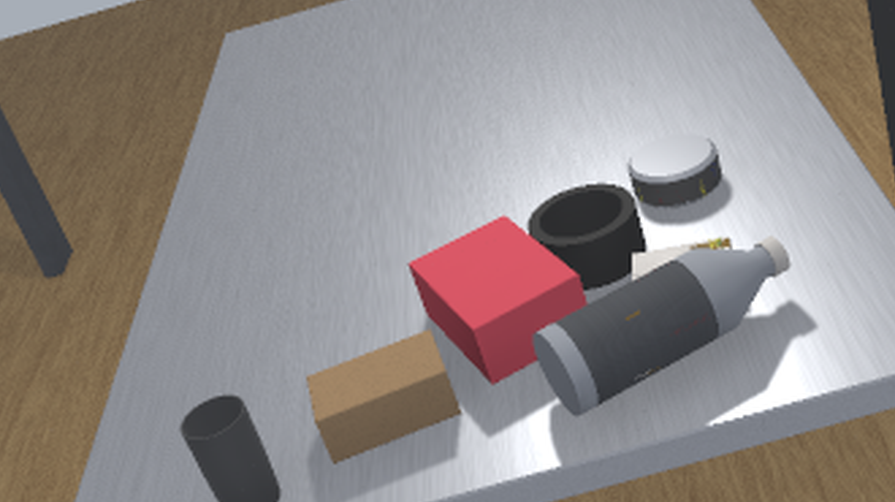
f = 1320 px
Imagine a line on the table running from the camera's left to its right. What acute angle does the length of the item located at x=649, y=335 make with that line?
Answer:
24°
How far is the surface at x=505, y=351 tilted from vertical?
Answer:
0°
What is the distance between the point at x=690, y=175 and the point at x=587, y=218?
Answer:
10 centimetres
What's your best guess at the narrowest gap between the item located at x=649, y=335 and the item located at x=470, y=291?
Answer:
4 centimetres
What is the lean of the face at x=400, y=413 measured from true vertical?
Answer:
0°
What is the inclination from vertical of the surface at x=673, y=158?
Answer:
89°
